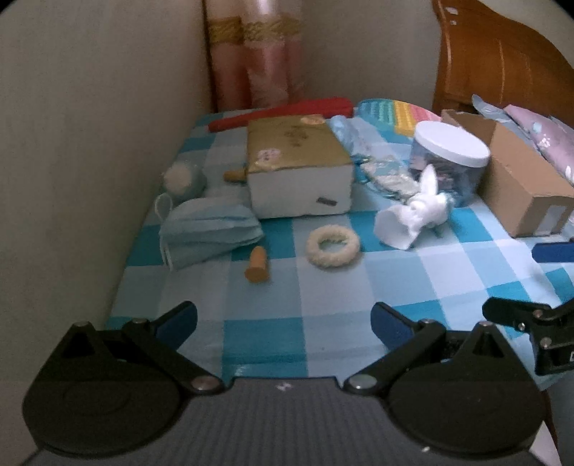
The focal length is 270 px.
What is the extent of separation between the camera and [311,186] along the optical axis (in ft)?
0.76

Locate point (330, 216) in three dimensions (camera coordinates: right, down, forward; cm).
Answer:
(4.5, -2.3, 25.8)

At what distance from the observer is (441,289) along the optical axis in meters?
0.19

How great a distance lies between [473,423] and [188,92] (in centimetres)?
53.7

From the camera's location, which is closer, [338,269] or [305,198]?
[338,269]

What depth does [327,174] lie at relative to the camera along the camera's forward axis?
22.5 cm

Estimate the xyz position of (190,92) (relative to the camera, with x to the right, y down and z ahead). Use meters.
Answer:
(-0.177, -0.278, 0.427)

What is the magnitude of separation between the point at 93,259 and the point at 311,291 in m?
0.18

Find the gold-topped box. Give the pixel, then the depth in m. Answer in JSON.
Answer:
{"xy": [297, 165], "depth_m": 0.218}

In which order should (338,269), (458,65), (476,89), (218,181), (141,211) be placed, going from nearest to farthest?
(338,269)
(141,211)
(218,181)
(458,65)
(476,89)

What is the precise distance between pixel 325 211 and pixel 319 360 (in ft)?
0.46

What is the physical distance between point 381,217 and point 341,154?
0.223 ft

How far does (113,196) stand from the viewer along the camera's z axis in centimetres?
21.0

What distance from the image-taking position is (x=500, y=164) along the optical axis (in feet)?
0.75

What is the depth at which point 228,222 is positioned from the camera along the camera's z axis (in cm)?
21.7

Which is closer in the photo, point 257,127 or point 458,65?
point 257,127

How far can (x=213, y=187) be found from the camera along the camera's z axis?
0.30 metres

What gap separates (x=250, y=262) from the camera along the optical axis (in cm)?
20.3
